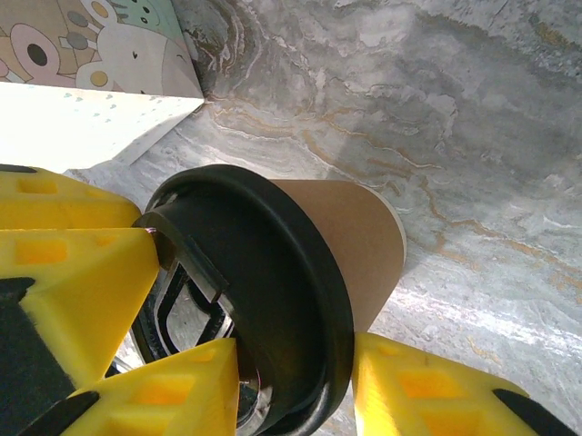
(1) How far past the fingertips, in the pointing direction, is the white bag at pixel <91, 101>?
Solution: 11.3 centimetres
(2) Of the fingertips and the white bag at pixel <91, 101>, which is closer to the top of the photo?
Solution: the white bag at pixel <91, 101>
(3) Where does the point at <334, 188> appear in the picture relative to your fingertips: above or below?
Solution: above
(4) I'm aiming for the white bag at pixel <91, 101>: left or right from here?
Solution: left
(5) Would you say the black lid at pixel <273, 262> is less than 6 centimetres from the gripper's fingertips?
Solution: yes
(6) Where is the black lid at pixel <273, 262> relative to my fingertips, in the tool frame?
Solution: left by 0.6 centimetres, up by 2.5 centimetres and forward by 0.5 centimetres
